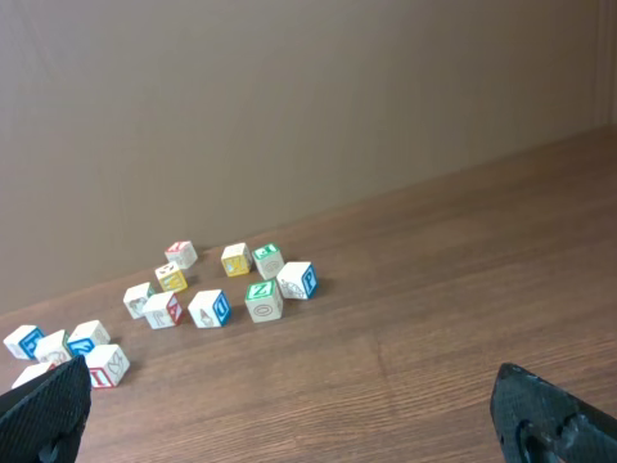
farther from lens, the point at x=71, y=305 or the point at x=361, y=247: the point at x=71, y=305
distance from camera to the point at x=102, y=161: 22.4 in
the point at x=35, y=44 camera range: 19.7 in
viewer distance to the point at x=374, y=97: 22.9 in
